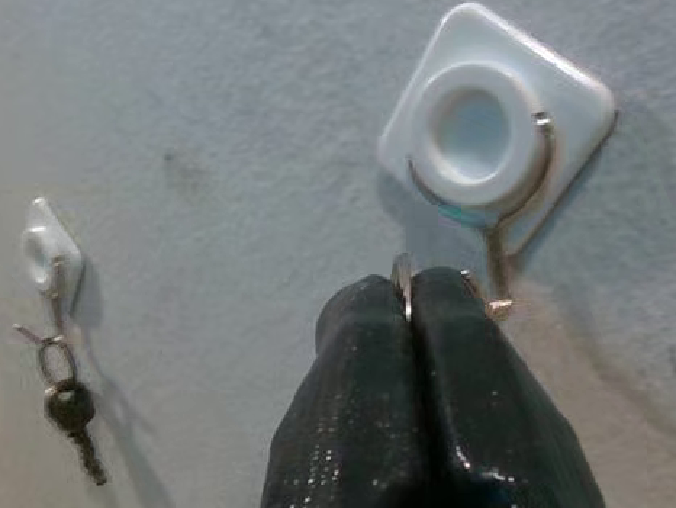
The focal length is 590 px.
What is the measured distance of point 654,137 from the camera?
0.103 m

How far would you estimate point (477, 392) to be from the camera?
6.4 centimetres

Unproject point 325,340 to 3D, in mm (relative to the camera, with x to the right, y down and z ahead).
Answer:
(-2, 12, 82)

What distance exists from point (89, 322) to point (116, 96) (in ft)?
0.362

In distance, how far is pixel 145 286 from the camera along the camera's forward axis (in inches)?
9.15

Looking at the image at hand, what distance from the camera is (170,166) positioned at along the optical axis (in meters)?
0.203

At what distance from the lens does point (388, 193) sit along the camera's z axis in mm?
145

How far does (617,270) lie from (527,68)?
0.043m

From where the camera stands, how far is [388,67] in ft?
0.452

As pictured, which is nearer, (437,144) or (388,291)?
(388,291)

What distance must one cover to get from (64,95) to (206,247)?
0.095 m

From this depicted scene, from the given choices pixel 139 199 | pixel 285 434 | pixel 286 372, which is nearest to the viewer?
pixel 285 434

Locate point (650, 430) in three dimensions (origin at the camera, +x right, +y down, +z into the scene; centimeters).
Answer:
(6.3, 3.6, 11.4)

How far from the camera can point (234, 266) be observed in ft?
0.634

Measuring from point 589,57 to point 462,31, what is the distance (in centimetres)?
2.7

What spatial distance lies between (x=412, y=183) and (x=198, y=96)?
8.5cm

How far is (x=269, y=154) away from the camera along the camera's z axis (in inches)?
6.73

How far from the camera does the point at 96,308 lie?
10.35 inches

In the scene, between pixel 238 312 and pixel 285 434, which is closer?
pixel 285 434

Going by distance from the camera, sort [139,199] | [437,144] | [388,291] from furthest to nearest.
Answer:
[139,199]
[437,144]
[388,291]

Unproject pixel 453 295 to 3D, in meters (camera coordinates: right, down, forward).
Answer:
(0.020, 0.007, 0.099)

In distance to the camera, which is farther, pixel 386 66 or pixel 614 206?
pixel 386 66
